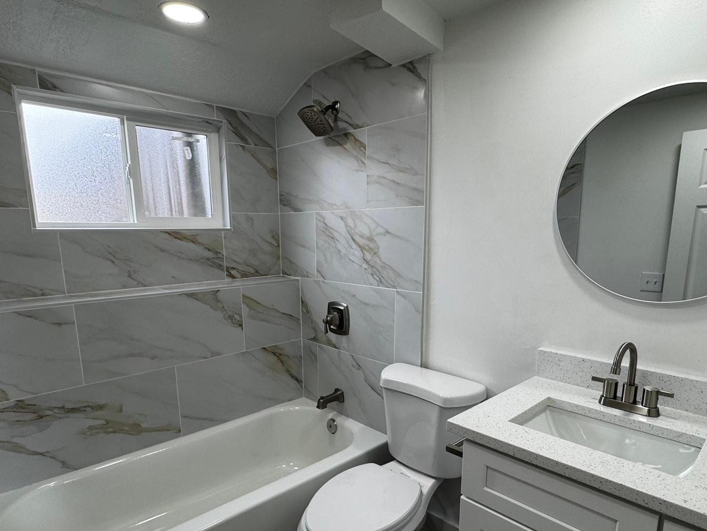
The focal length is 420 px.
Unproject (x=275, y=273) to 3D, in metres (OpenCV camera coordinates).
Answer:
(-0.48, 0.07, 2.65)

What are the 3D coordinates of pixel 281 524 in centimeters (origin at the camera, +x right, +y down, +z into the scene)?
(-29, 106, 161)

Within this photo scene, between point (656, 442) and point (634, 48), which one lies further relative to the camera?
point (634, 48)

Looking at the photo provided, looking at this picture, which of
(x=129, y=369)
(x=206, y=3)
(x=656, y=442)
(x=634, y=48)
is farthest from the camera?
(x=129, y=369)

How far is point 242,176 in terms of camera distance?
248 cm

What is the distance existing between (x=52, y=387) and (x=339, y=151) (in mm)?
1677

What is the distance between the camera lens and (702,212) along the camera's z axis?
47.2 inches

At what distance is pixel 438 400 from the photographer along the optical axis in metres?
1.61

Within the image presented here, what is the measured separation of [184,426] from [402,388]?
118 cm

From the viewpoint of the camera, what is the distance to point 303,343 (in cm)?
256

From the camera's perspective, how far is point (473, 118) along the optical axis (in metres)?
1.70

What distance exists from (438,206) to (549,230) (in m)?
0.48

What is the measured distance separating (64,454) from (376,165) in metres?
1.89

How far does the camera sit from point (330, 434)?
89.3 inches

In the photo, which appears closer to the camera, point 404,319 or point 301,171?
point 404,319

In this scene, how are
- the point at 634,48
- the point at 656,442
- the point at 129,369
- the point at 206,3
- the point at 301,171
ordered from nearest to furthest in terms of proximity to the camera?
the point at 656,442 < the point at 634,48 < the point at 206,3 < the point at 129,369 < the point at 301,171

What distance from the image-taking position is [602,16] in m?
1.39

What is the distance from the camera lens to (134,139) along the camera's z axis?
2.26 m

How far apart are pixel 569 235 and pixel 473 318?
50 cm

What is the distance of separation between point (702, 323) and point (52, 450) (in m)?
2.46

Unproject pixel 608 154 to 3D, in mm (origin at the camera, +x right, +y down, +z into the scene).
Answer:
(810, -339, 1366)

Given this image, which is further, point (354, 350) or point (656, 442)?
point (354, 350)

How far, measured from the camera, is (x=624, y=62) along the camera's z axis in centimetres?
134
